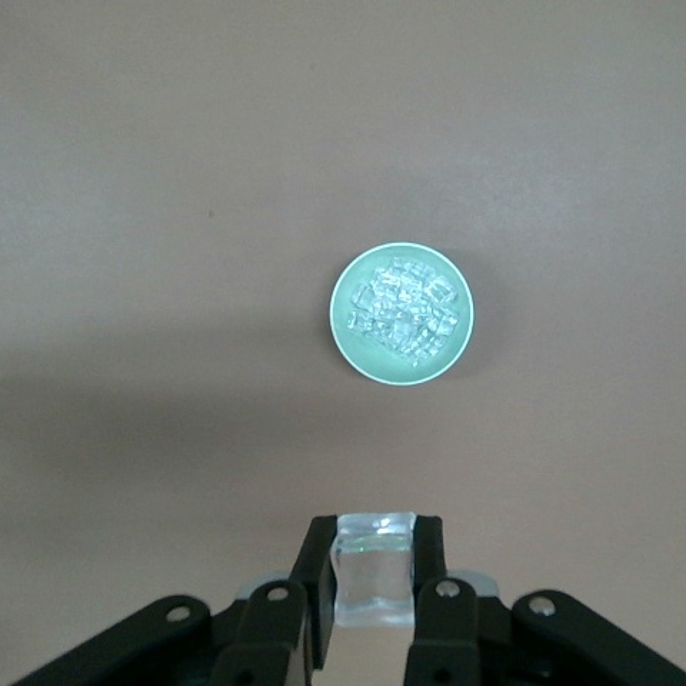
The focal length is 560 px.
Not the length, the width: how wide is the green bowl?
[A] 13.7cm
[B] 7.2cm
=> A
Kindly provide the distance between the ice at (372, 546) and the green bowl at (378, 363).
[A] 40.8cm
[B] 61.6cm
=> A
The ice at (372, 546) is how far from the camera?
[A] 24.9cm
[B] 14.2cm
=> B
